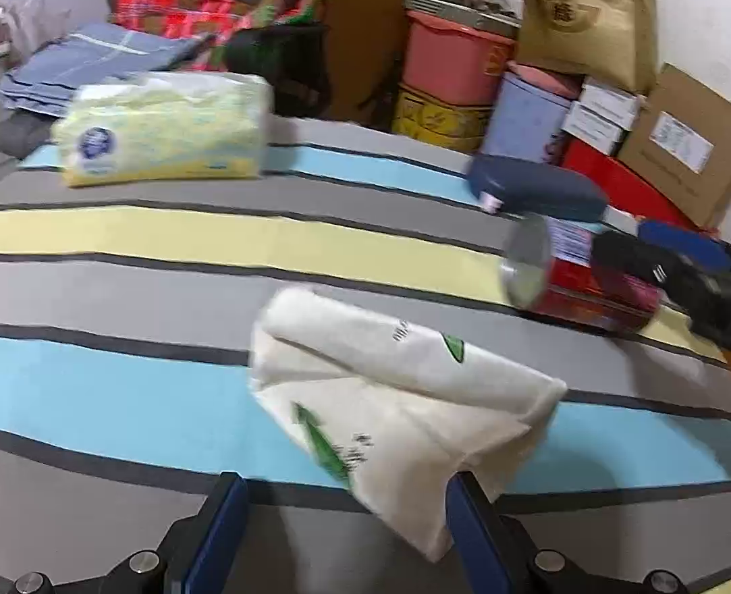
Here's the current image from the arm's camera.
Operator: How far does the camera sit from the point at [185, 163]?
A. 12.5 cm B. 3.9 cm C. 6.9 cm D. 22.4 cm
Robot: D
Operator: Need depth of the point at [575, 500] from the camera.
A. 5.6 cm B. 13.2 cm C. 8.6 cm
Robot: B
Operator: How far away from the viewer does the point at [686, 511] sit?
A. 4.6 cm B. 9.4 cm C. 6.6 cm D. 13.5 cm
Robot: D
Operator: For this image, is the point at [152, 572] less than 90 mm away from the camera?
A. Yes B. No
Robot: A
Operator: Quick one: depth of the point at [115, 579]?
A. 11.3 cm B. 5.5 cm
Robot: B
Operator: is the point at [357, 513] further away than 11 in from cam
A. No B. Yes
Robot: A
